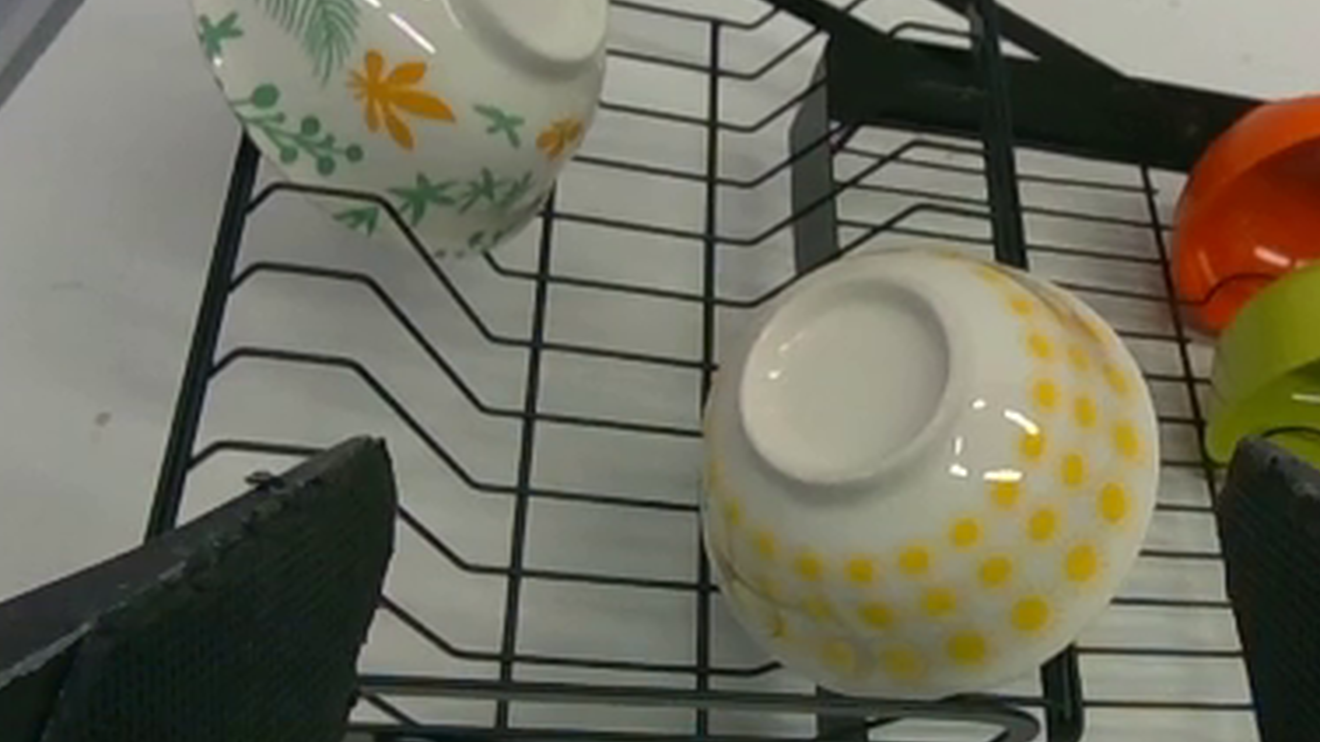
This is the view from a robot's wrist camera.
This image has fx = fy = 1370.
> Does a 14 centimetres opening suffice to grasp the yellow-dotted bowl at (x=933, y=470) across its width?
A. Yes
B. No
A.
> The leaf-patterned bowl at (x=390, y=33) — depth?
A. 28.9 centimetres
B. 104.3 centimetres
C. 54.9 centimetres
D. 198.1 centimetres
A.
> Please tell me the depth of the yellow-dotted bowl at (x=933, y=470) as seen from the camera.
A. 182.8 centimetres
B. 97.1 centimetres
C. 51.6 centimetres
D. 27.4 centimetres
D.
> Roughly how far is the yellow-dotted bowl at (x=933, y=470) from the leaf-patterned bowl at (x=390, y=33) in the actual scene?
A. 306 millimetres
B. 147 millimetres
B.
